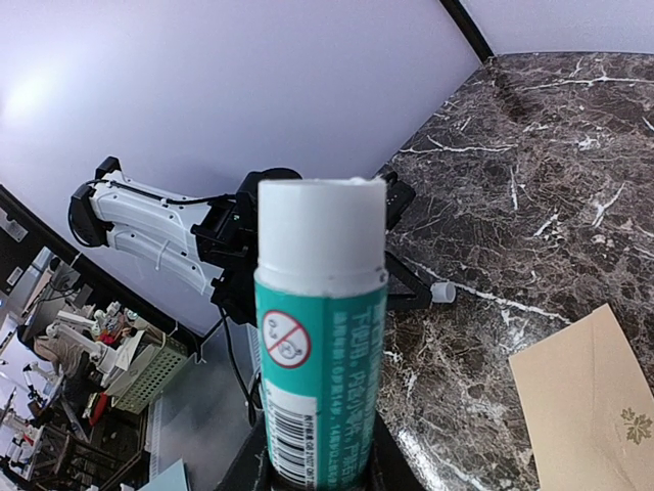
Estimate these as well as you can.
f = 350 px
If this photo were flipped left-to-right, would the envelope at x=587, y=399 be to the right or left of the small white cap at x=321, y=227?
left
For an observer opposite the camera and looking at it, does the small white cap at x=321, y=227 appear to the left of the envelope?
no
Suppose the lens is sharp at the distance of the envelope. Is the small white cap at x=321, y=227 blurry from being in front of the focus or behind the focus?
in front of the focus
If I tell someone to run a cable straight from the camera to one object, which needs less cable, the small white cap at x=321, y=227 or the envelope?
the small white cap
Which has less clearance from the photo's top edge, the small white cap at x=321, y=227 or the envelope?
the small white cap
